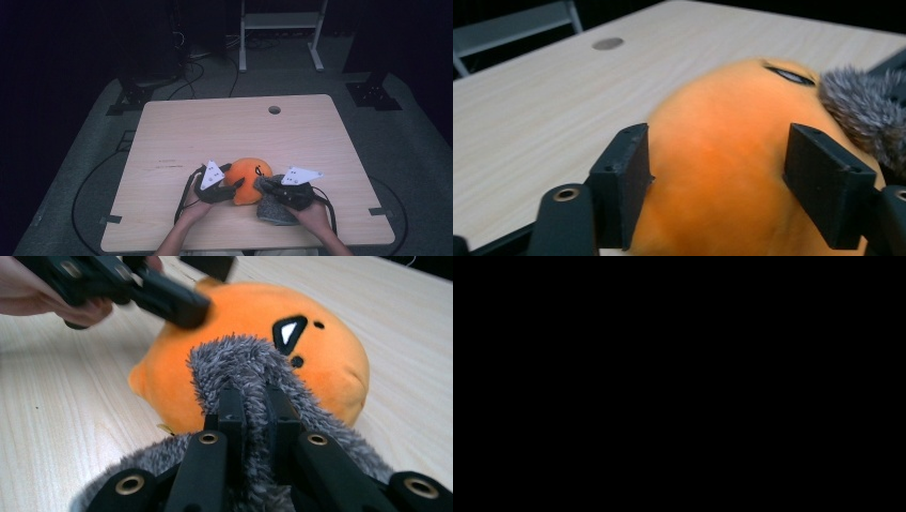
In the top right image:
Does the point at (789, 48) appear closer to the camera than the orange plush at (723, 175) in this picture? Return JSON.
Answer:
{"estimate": false}
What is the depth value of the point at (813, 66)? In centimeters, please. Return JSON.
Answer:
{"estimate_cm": 32.2}
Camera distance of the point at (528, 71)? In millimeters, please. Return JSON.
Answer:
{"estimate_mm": 389}
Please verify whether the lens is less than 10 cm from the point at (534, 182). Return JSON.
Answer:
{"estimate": false}
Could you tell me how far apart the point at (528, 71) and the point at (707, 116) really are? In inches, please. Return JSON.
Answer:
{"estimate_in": 14.4}
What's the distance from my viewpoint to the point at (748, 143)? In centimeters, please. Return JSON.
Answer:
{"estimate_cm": 9.9}
